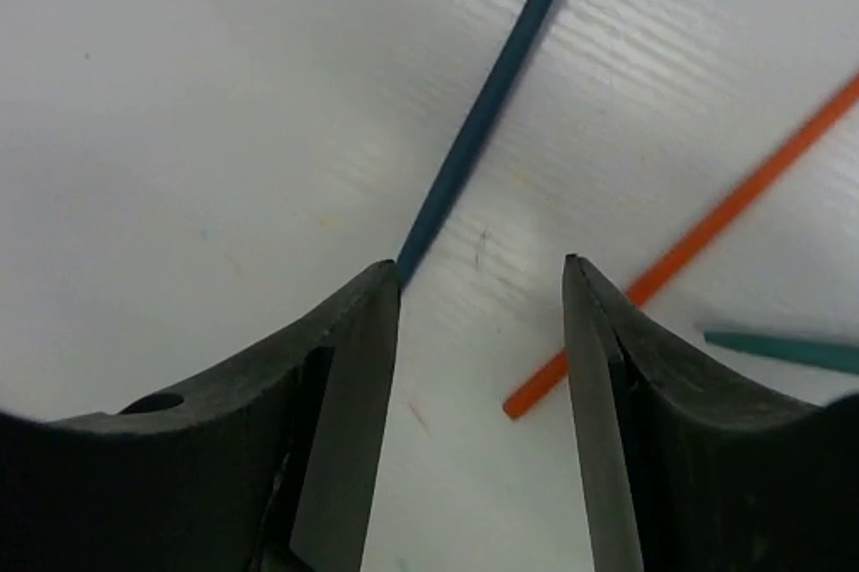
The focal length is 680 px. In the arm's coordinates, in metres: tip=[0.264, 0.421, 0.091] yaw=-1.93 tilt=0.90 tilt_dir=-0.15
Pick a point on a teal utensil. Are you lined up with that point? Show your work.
Teal utensil: at (842, 359)
Where the gripper would land if lowered straight down: (539, 249)
Offset right in the image ≈ 0.085 m
Offset up in the image ≈ -0.029 m
Image right, in the arm's axes = (cos(yaw), sin(yaw)) = (cos(-1.93), sin(-1.93)) = (-0.352, -0.936)
Image up, in the arm's axes = (-sin(yaw), cos(yaw)) = (0.936, -0.352)
Move = offset right * image right + offset up * image up = 0.085 * (-0.352, -0.936) + (-0.029) * (0.936, -0.352) = (-0.057, -0.069) m
Goal = tip + move = (0.264, 0.421) + (-0.057, -0.069) = (0.207, 0.352) m
Length of the move = sqrt((-0.057)^2 + (-0.069)^2) = 0.089 m
Lined up (within 0.02 m)? 0.089 >= 0.02, so no
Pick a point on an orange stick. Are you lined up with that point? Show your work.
Orange stick: at (774, 169)
Where the gripper would land if lowered straight down: (539, 249)
Offset right in the image ≈ 0.068 m
Offset up in the image ≈ 0.023 m
Image right, in the arm's axes = (cos(yaw), sin(yaw)) = (cos(-1.93), sin(-1.93)) = (-0.352, -0.936)
Image up, in the arm's axes = (-sin(yaw), cos(yaw)) = (0.936, -0.352)
Move = offset right * image right + offset up * image up = 0.068 * (-0.352, -0.936) + 0.023 * (0.936, -0.352) = (-0.002, -0.072) m
Goal = tip + move = (0.264, 0.421) + (-0.002, -0.072) = (0.262, 0.349) m
Length of the move = sqrt((-0.002)^2 + (-0.072)^2) = 0.072 m
Lined up (within 0.02 m)? 0.072 >= 0.02, so no
